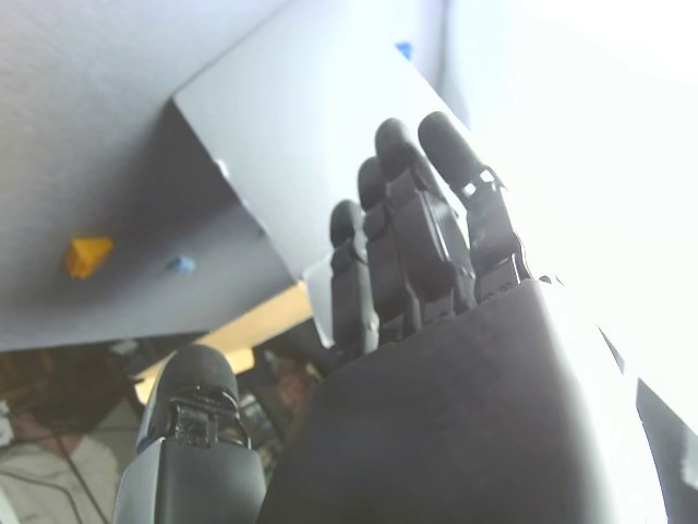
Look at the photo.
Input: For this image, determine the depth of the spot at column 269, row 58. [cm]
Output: 24.3 cm.
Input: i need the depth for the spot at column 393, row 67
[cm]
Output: 22.8 cm.
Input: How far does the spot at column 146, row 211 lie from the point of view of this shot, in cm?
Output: 33.9 cm.
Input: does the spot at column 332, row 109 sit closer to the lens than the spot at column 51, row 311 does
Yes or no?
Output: Yes.
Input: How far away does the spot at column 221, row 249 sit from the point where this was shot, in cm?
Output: 49.3 cm.
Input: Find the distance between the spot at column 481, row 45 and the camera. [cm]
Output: 34.3 cm.
